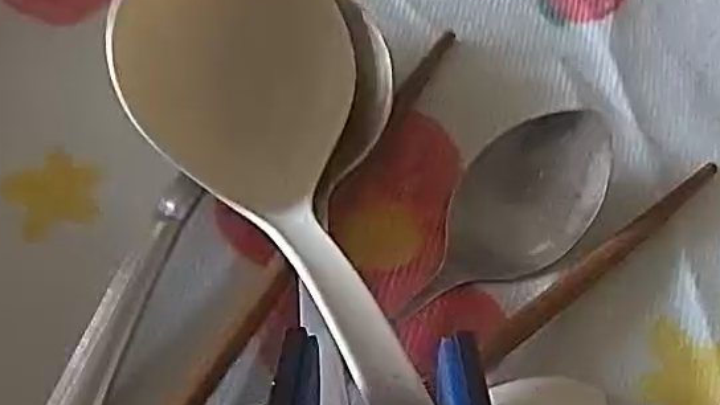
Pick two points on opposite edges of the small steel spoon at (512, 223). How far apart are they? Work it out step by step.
Actual span: about 2.7 cm
Edges: (454, 195), (567, 251)
Span in pixels = sqrt((567 - 454)^2 + (251 - 195)^2) = 126 px
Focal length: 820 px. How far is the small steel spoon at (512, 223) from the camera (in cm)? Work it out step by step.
Distance = focal length * actual span / span in pixels = 820 * 2.7 / 126 = 17.6 cm
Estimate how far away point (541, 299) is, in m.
0.16
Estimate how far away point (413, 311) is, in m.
0.17
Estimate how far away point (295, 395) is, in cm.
10.5
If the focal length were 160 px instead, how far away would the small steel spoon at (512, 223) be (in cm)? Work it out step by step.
Distance = focal length * actual span / span in pixels = 160 * 2.7 / 126 = 3.4 cm
